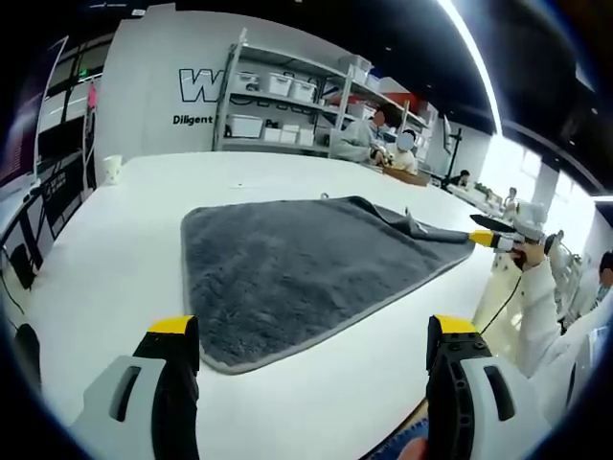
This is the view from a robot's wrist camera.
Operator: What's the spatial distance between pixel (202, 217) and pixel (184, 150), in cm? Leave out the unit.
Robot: 243.4
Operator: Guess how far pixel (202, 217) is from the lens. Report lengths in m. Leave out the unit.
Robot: 0.326
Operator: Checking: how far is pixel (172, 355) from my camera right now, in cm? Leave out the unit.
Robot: 6.1
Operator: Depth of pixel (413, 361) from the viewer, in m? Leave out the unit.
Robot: 0.166
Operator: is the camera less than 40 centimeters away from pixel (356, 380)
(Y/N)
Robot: Y
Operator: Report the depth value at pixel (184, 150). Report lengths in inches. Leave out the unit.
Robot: 81.4
